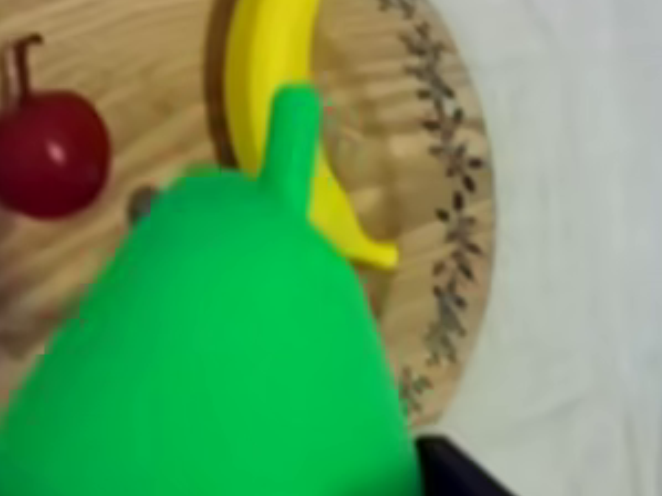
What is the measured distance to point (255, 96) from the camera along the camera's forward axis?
13.39 inches

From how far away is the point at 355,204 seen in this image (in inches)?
15.60

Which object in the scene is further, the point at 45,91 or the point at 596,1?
the point at 596,1

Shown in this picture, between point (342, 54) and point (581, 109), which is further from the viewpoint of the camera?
point (581, 109)

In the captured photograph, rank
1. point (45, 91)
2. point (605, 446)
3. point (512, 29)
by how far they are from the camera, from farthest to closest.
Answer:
point (605, 446) → point (512, 29) → point (45, 91)

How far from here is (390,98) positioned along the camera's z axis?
40.2 cm

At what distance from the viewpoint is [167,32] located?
356 mm

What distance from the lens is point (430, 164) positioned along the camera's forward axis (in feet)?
1.35

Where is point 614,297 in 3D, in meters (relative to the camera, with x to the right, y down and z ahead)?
(0.162, 0.026, 0.468)

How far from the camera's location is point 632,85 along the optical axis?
0.47m

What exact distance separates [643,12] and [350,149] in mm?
216

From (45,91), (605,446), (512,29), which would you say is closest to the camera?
(45,91)

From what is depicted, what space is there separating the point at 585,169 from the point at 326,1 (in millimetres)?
172

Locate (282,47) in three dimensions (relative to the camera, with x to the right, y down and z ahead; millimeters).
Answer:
(-18, -81, 341)

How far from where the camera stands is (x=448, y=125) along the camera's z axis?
0.41 meters

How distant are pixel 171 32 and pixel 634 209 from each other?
0.28m

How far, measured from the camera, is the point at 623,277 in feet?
1.54

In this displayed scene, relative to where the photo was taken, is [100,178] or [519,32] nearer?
[100,178]

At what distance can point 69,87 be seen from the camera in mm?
342

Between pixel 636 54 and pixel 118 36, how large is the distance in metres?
0.29

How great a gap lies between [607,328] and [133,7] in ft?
1.00

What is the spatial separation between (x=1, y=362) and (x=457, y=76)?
253mm

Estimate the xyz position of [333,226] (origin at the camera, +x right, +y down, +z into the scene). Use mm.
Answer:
(1, -9, 367)
